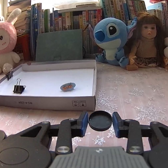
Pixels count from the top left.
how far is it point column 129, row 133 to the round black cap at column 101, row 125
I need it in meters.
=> 0.059 meters.
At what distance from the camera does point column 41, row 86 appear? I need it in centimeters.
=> 34.5 centimeters.
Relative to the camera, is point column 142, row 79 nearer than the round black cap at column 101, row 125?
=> No.
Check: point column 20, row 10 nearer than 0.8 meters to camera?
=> Yes.
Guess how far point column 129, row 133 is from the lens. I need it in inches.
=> 2.8 inches.
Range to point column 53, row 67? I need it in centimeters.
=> 44.6 centimeters.
